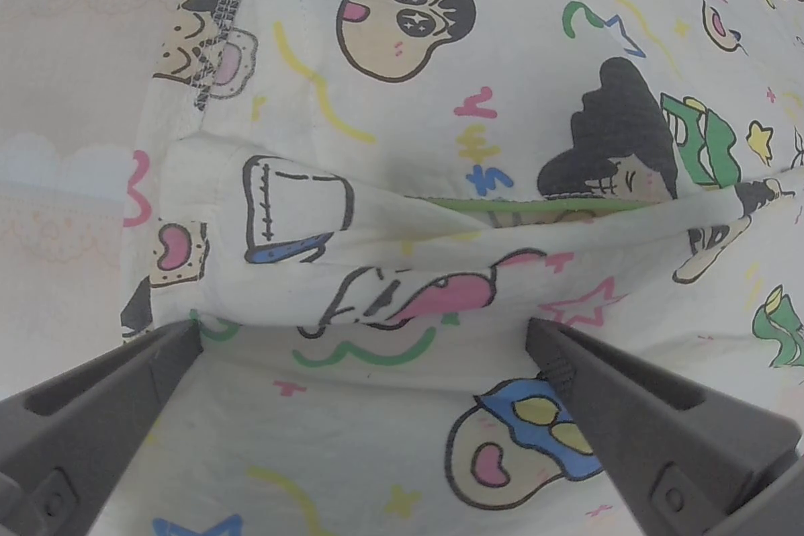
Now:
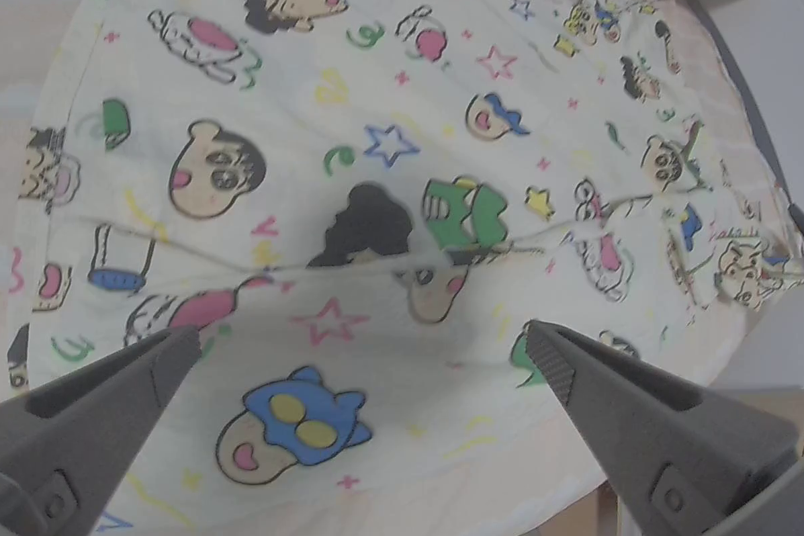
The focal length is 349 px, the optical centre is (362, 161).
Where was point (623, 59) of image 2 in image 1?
out of view
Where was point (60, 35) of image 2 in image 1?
out of view
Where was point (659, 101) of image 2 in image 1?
out of view
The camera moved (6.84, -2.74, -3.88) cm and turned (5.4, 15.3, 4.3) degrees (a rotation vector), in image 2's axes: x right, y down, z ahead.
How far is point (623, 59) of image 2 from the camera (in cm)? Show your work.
Same point in image 1: out of view, so can't triangulate
Depth by eye: about 29.0 cm
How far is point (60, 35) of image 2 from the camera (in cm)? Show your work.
Same point in image 1: out of view, so can't triangulate
Depth by eye: about 14.2 cm
